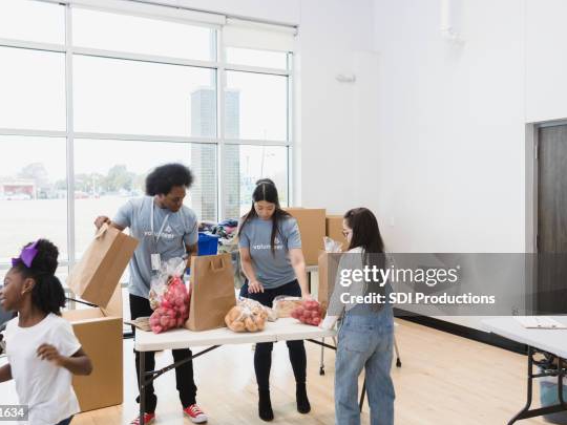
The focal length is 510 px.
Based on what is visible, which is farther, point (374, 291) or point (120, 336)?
point (120, 336)

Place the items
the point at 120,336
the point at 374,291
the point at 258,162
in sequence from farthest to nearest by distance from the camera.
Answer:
the point at 258,162
the point at 120,336
the point at 374,291

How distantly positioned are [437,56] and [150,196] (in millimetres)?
3773

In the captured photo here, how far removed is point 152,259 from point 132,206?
341mm

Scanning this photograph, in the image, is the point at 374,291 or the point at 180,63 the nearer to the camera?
the point at 374,291

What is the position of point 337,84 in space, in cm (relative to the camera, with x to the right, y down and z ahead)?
(65, -154, 617)

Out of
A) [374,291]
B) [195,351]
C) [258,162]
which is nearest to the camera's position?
[374,291]

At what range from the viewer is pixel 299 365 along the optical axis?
10.5 ft

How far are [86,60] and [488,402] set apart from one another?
15.1ft

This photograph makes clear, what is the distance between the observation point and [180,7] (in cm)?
529

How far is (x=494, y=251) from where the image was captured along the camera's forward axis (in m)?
4.89

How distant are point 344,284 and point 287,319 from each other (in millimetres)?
518

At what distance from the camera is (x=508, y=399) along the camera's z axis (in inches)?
140

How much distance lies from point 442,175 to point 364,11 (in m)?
2.39

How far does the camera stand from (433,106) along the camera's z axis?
5.52 meters

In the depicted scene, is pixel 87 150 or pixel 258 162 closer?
pixel 87 150

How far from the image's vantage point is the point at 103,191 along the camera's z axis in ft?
17.0

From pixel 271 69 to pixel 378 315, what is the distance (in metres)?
4.20

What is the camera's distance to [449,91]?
5.31m

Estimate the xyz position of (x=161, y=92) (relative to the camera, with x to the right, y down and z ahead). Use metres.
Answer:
(-1.30, -1.27, 5.42)

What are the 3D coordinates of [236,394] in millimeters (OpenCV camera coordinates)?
(-332, 1290, 3628)

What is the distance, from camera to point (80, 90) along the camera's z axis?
5.00m

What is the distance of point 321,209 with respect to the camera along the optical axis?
18.2 feet
